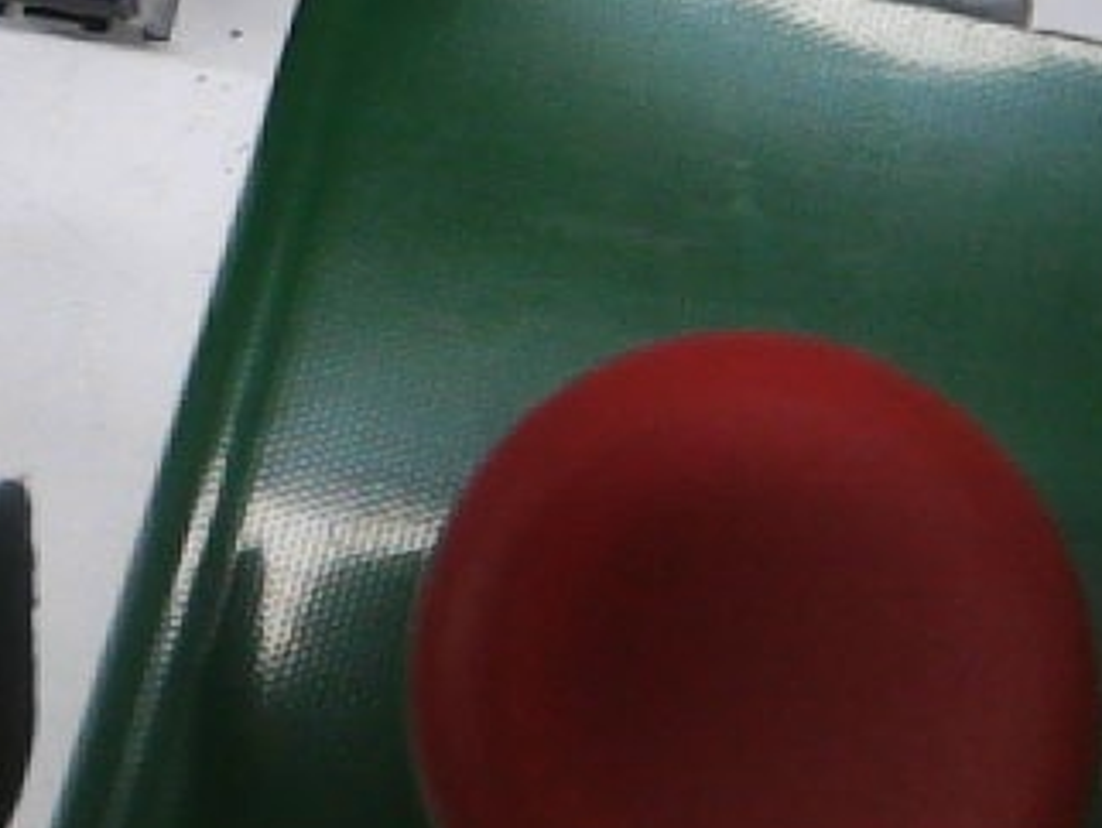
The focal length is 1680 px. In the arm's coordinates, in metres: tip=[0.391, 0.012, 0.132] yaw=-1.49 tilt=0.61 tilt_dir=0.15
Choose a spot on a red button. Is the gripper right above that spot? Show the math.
Red button: at (754, 699)
Going straight down, the gripper lands at: (595, 680)
Error right in the image ≈ 0.011 m
Error up in the image ≈ -0.001 m
Image right, in the arm's axes = (cos(yaw), sin(yaw)) = (cos(-1.49), sin(-1.49)) = (0.081, -0.997)
Image up, in the arm's axes = (-sin(yaw), cos(yaw)) = (0.997, 0.081)
Move = error right × image right + error up × image up = 0.011 × (0.081, -0.997) + (-0.001) × (0.997, 0.081) = (0.000, -0.011) m
Goal = tip + move = (0.391, 0.012) + (0.000, -0.011) = (0.391, 0.001) m
Length of the move = √(0.000² + (-0.011)²) = 0.011 m
Lined up (within 0.02 m)? 0.011 < 0.02, so yes
